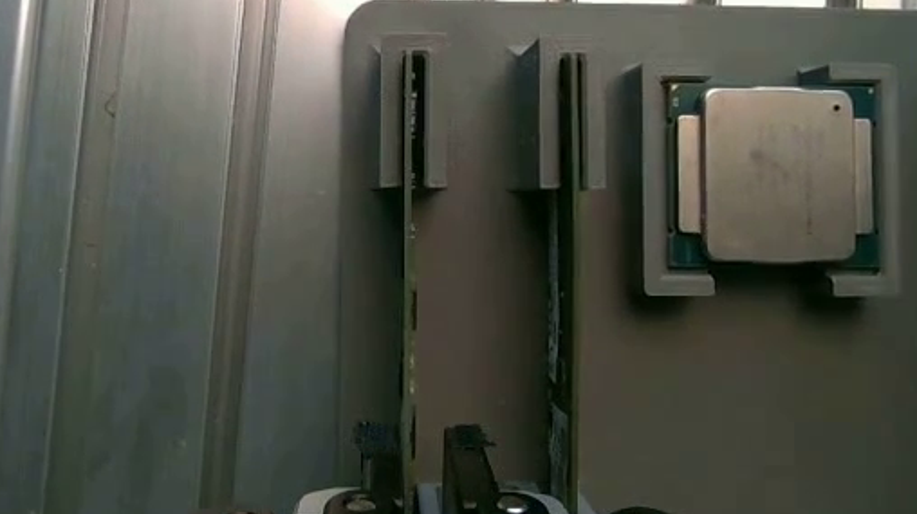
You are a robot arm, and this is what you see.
<question>How wide is the square silver processor at column 777, row 143 from the gripper's point of view? No need to be exact. Spell it out.</question>
<answer>thirty-eight millimetres</answer>
